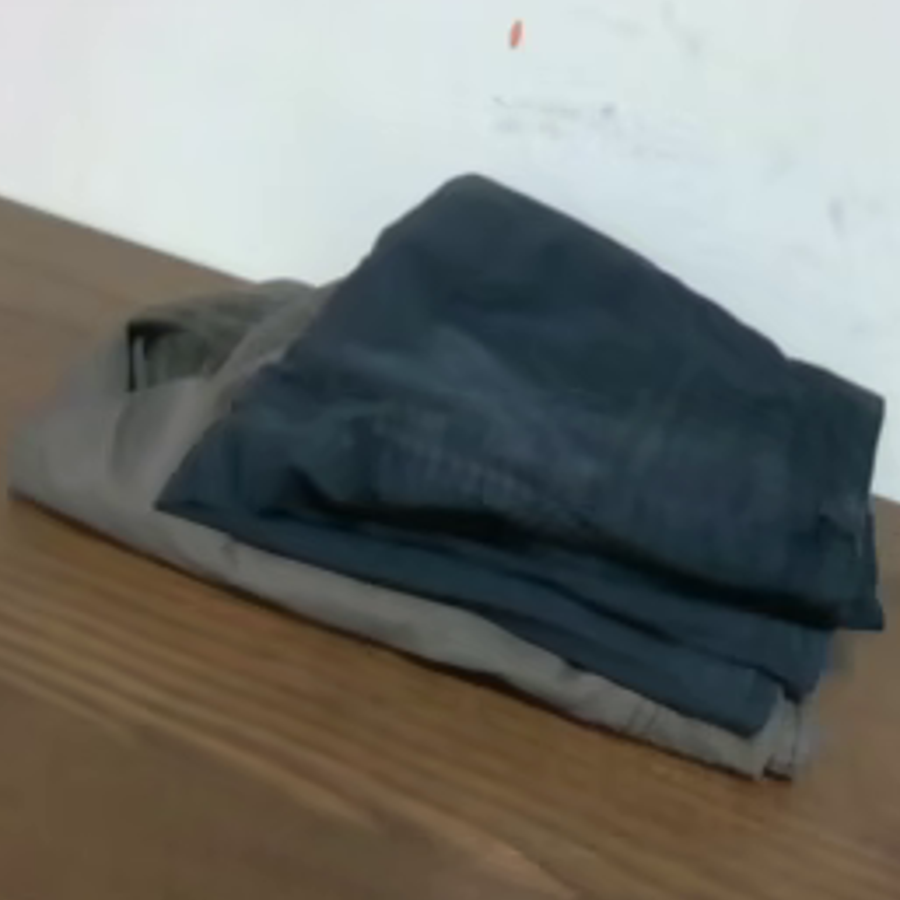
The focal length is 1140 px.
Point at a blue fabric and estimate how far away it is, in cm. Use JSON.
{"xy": [530, 442], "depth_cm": 39.3}
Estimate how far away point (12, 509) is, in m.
0.406
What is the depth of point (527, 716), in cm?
38.5
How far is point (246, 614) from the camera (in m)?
0.392
